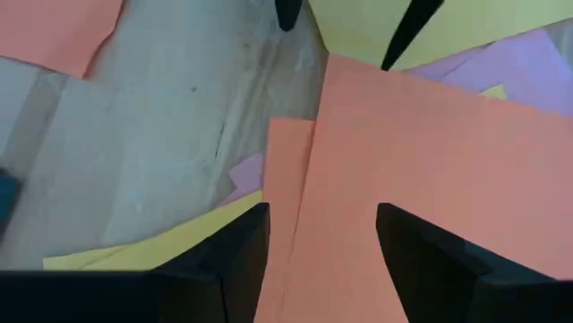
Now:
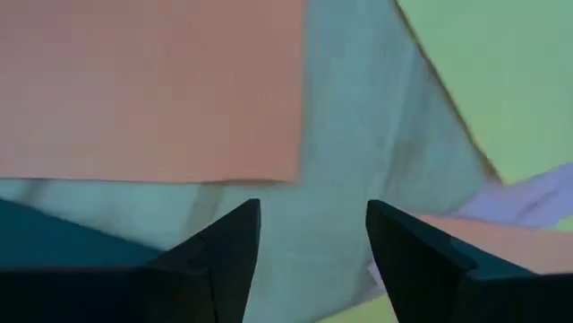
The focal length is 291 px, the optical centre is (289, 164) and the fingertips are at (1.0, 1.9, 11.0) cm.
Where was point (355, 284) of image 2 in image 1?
[214, 190]
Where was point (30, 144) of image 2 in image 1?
out of view
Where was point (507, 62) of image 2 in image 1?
out of view
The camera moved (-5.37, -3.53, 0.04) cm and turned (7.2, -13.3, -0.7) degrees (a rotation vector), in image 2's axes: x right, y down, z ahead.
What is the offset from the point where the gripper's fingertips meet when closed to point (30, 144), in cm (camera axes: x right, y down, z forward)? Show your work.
Same point in image 1: out of view, so can't triangulate
Depth ≈ 20.1 cm
Right of the camera ≈ -18.1 cm
Down from the camera ≈ -1.4 cm
Offset = (right, down, depth) − fingertips = (-18.1, -1.4, 20.1) − (1.0, 1.9, 11.0) = (-19.1, -3.3, 9.1) cm
Between the fingers? no
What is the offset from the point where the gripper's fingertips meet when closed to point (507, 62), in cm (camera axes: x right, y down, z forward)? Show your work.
Same point in image 1: out of view, so can't triangulate
Depth ≈ 19.7 cm
Right of the camera ≈ 15.0 cm
Down from the camera ≈ -7.0 cm
Offset = (right, down, depth) − fingertips = (15.0, -7.0, 19.7) − (1.0, 1.9, 11.0) = (14.0, -8.9, 8.7) cm
Between the fingers? no
